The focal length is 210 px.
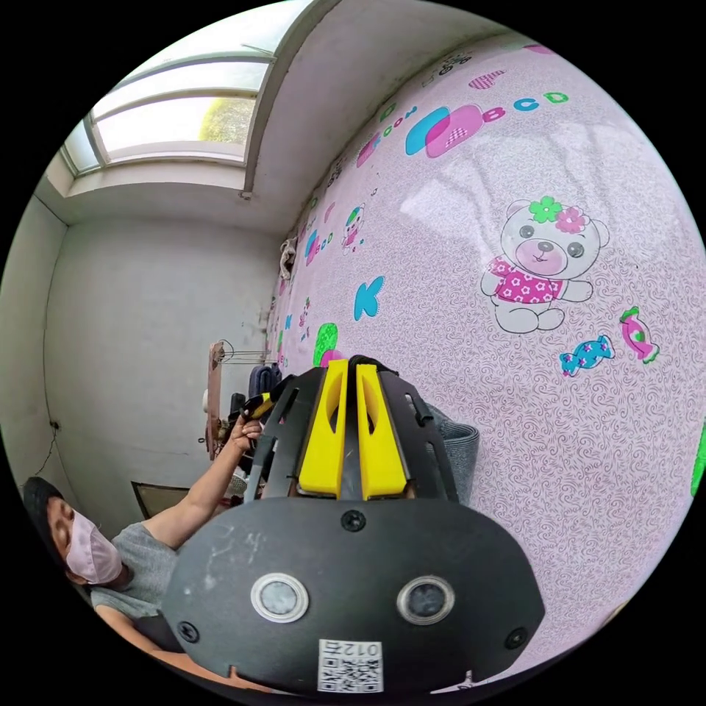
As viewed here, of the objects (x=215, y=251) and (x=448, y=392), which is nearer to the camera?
(x=448, y=392)

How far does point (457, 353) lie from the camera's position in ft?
0.59

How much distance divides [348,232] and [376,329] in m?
0.29

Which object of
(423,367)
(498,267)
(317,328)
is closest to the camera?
(498,267)

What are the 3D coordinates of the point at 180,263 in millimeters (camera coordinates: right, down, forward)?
(-1223, -687, 1075)

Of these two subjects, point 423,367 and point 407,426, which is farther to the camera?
point 423,367

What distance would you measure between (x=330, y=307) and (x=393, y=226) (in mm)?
235

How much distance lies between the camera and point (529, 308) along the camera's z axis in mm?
123

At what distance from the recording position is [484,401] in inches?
5.94

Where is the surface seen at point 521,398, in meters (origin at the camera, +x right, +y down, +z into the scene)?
(0.127, 0.029, 0.123)

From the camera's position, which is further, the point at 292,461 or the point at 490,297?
the point at 490,297

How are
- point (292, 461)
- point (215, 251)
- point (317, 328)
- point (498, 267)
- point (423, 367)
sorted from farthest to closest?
point (215, 251)
point (317, 328)
point (423, 367)
point (498, 267)
point (292, 461)

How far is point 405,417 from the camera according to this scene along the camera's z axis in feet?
0.27

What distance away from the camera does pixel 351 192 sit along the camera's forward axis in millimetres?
452

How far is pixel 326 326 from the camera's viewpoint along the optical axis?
0.47 metres

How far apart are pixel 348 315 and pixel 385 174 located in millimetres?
308

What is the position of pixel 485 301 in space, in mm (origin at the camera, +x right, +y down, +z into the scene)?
(119, -52, 158)

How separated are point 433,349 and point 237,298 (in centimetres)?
152.3

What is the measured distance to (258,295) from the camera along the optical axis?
141.3cm

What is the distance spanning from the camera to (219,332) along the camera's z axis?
1306 mm

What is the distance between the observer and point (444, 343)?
196 mm

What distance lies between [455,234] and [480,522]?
24.7 cm

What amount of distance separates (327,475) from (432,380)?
0.17 m
